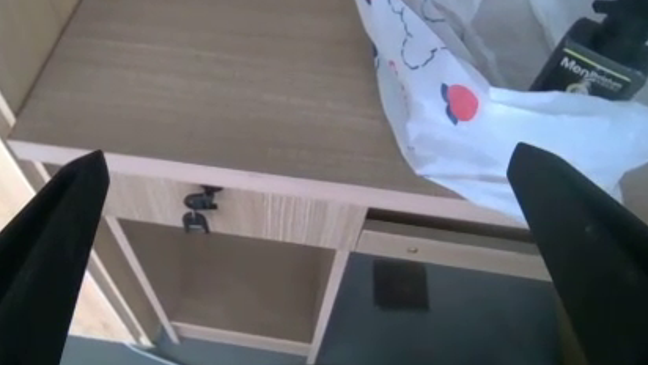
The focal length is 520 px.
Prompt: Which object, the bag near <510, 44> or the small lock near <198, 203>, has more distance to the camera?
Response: the bag

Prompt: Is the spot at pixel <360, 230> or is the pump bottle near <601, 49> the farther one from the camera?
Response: the spot at pixel <360, 230>

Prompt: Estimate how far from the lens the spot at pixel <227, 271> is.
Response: approximately 99.1 centimetres

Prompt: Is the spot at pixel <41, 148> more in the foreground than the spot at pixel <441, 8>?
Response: yes

